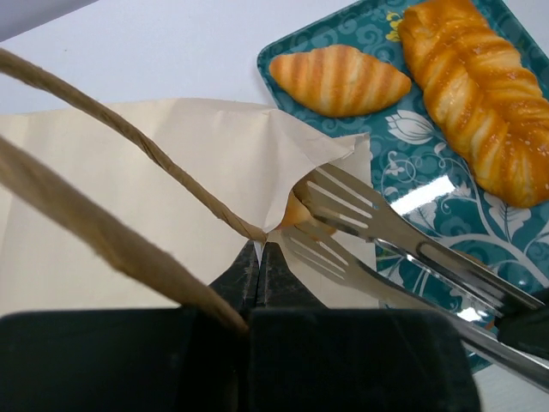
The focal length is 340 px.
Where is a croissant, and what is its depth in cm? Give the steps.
Position in the image: (336, 81)
Edges: (280, 86), (403, 74)
Apparent size = √((403 - 280)² + (86 - 74)²) = 124 px
Actual size ≈ 12.2 cm
Distance = focal length × actual size / apparent size = 340 × 12.2 / 124 = 33.5 cm
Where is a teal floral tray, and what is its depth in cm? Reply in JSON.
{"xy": [424, 179], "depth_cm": 33.4}
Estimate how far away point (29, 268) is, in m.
0.341
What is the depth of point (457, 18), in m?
0.324
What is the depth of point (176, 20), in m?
0.400
